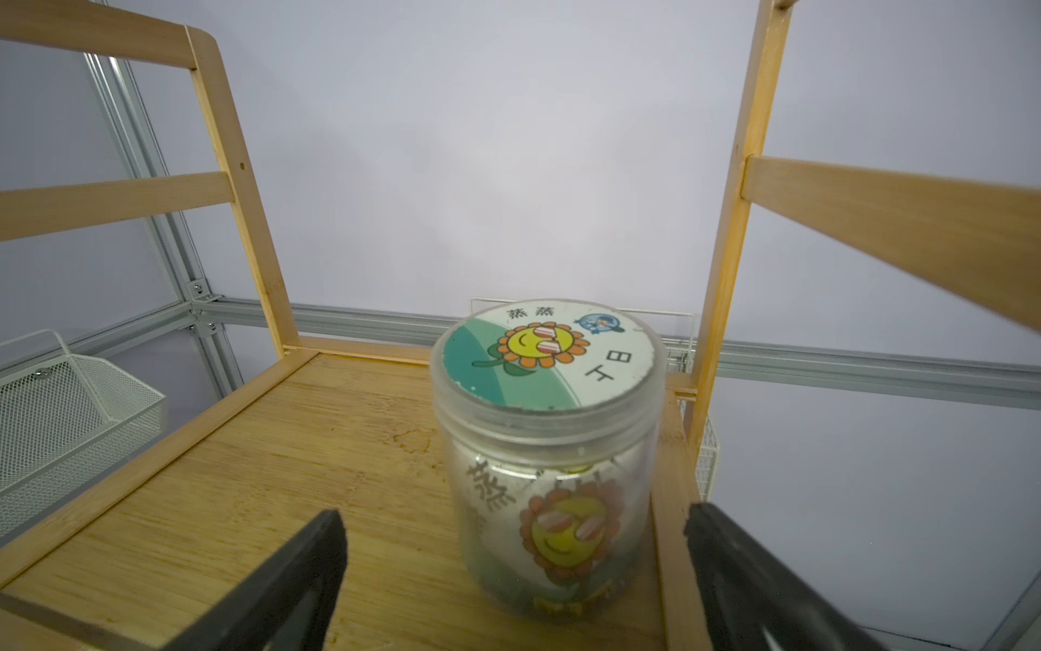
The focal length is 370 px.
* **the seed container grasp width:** 6.7 cm.
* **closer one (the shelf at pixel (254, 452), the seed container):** The seed container.
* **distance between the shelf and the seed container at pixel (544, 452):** 19.4 cm.
